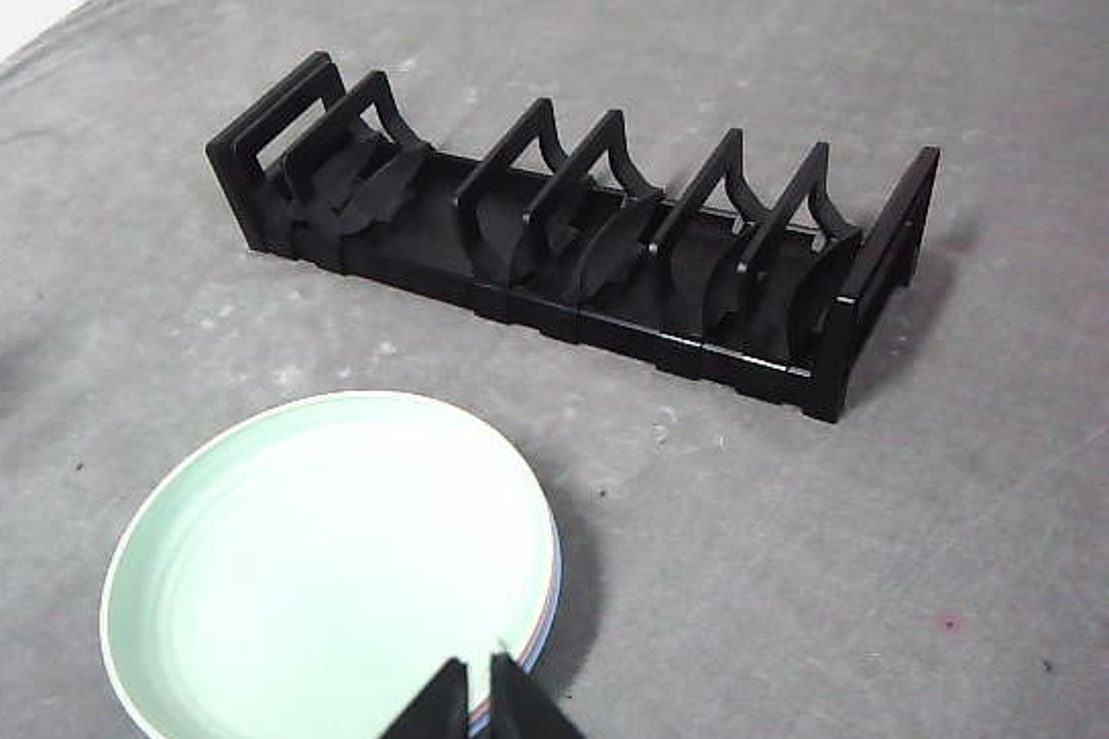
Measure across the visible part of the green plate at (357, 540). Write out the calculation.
Real size ≈ 20.2 cm
Edges: (112, 683), (542, 493)
Size in the image = sqrt((542 - 112)^2 + (683 - 493)^2) = 470 px
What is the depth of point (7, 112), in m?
0.83
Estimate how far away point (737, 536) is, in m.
0.42
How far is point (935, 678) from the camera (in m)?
0.36
